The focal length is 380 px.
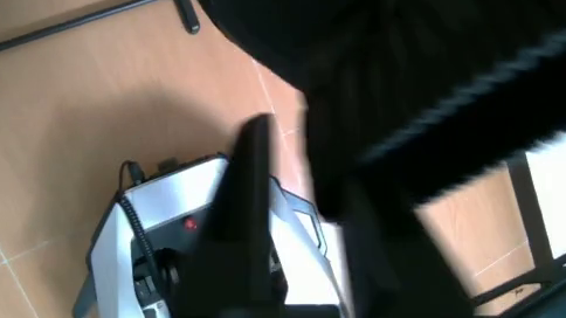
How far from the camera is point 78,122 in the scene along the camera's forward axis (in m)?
1.010

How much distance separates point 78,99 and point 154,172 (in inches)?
11.13

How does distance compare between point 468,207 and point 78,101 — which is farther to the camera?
point 468,207

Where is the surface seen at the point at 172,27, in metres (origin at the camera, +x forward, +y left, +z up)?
(1.063, 0.315, 0.377)

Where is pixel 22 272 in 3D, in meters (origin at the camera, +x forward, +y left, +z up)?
(1.001, 0.692, -0.304)

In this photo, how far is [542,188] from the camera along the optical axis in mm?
1523

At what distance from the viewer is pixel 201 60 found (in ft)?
3.610

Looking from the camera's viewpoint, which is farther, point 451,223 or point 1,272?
point 451,223

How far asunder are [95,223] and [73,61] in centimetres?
44.8

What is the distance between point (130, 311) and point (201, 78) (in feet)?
2.089

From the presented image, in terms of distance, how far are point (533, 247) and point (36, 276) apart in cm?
179.8

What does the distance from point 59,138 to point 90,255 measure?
0.363 meters

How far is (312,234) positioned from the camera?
101.8 centimetres

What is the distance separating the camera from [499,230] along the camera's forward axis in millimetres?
1557

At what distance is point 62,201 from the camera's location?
101.7 centimetres

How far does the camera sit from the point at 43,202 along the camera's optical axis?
3.287ft

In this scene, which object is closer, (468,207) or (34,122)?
(34,122)

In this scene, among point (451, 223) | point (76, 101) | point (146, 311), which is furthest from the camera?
point (451, 223)

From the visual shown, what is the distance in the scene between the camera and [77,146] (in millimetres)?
1016

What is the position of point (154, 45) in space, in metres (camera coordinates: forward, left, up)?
(1.053, 0.361, 0.323)

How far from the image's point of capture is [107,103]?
1.028 metres

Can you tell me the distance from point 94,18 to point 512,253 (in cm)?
172.7

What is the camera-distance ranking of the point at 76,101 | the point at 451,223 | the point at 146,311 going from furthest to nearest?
the point at 451,223, the point at 76,101, the point at 146,311
